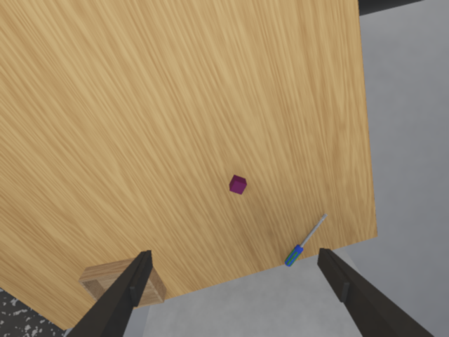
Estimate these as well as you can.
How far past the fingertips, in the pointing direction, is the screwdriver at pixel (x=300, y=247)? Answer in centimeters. roughly 23.5 centimeters
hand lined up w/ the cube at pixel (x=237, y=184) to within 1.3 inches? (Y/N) N
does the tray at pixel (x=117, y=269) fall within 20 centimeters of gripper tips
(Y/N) N
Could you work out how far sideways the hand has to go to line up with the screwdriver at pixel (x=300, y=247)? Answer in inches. right by 5.5 inches
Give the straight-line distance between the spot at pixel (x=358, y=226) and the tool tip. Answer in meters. roughly 0.366 meters
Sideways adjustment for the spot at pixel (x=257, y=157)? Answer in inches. right by 1.9 inches
